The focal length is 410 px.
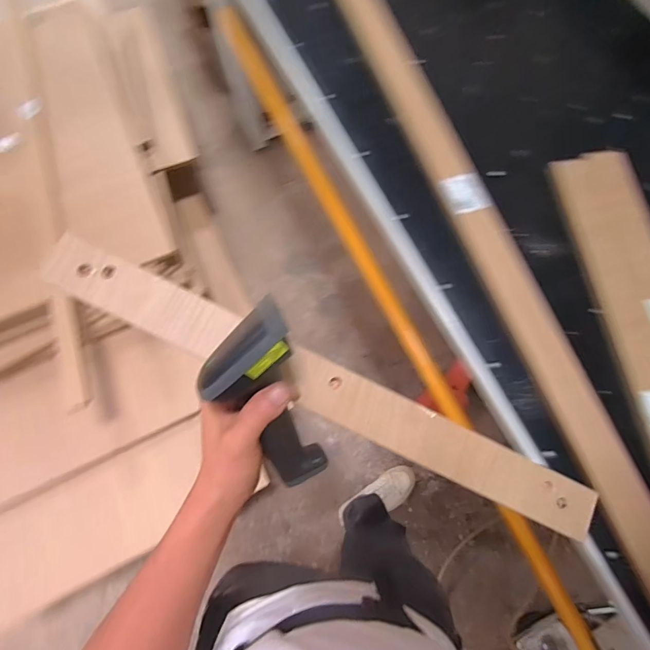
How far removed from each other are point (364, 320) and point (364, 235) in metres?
0.61

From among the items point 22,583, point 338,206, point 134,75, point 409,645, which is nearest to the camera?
point 409,645

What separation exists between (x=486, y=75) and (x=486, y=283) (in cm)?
34.0

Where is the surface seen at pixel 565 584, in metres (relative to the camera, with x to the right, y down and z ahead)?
(0.394, 0.425, 0.665)

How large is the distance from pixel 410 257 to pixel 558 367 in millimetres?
239

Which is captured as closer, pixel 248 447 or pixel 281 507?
pixel 248 447

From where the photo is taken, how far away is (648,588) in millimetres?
450

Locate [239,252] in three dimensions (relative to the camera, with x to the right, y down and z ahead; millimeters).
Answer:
(-316, -269, 1502)

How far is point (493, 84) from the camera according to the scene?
617mm

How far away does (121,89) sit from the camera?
1189 mm

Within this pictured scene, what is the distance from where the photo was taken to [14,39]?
1148 millimetres

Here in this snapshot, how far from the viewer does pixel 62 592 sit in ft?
3.70

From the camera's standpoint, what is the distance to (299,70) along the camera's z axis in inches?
26.17

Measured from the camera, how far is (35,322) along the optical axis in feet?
3.51

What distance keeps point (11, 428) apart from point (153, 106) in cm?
100.8

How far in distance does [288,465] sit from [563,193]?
1.712 ft

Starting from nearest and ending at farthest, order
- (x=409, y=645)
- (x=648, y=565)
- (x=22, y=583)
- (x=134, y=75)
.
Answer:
(x=409, y=645) → (x=648, y=565) → (x=22, y=583) → (x=134, y=75)

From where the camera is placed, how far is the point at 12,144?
1091 mm

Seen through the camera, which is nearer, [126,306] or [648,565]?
[126,306]

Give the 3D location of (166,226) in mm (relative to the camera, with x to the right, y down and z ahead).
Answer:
(-440, -274, 1129)

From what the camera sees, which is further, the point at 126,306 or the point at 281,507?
the point at 281,507

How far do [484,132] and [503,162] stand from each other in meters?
0.06

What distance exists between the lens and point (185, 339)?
36.6cm
